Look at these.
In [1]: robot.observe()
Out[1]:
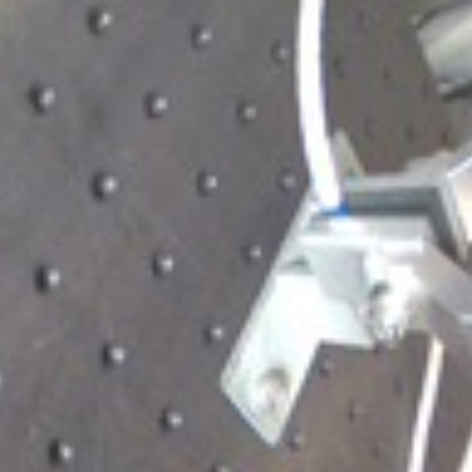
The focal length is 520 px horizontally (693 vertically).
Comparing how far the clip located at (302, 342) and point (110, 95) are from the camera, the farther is the clip located at (302, 342).
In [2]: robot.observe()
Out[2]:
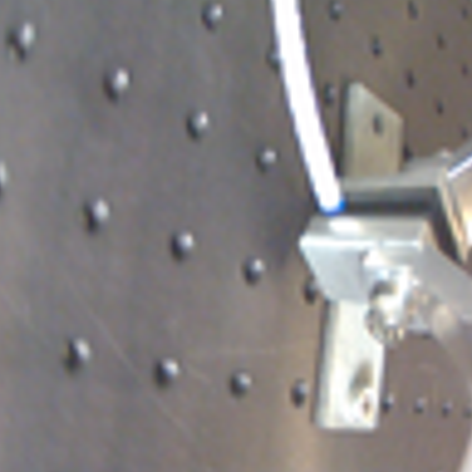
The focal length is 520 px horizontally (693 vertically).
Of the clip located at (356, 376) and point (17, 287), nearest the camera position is point (17, 287).
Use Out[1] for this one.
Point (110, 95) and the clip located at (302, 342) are 8.9cm apart.
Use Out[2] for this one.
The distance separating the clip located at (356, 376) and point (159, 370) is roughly 7.2cm.
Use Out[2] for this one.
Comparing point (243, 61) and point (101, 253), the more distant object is point (243, 61).
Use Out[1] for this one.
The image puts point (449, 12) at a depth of 90.6cm.
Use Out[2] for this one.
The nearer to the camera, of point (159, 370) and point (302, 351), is point (159, 370).
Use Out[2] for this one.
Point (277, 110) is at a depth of 15.2cm.
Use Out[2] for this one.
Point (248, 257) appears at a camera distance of 14.4cm.
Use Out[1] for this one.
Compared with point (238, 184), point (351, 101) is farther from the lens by 3.8cm.
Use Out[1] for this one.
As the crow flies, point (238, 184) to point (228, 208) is 0.7cm.
